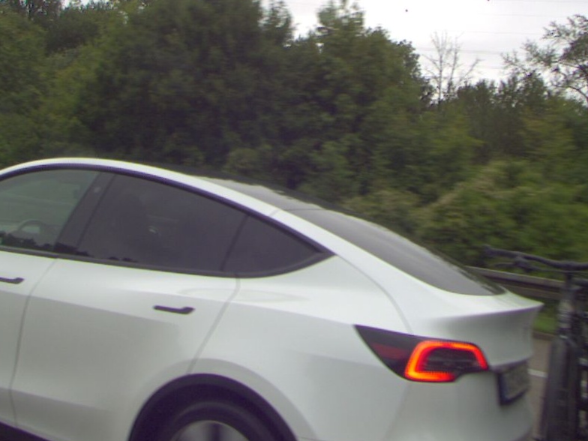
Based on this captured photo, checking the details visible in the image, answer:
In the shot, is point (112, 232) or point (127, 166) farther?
point (127, 166)

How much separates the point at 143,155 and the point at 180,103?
2.08 metres

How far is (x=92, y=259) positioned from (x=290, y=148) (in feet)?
54.1

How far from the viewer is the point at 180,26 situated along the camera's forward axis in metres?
19.7

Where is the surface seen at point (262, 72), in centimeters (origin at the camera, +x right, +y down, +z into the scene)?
(-87, -394, 2033)

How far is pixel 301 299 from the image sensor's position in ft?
9.62

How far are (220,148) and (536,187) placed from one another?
802 cm

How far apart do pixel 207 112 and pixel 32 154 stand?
6.91m

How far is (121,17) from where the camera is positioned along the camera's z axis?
21.6m

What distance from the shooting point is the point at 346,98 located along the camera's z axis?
20414mm

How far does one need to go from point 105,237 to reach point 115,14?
20.0 meters

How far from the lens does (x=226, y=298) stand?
9.97 feet

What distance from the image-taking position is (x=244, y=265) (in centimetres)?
306

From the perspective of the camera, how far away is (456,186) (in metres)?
17.6

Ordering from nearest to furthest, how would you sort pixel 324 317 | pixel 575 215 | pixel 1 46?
pixel 324 317, pixel 575 215, pixel 1 46

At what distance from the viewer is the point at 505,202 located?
54.3 feet

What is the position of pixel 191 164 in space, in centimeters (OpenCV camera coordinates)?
(-276, -144, 1964)

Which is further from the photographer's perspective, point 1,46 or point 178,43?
point 1,46

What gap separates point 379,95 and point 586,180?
5945 mm

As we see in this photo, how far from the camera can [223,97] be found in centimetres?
1913

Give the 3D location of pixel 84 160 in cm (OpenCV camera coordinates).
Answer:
(-597, -165, 2079)

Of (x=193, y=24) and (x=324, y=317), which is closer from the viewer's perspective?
(x=324, y=317)

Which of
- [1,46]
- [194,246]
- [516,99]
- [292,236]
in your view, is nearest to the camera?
[292,236]
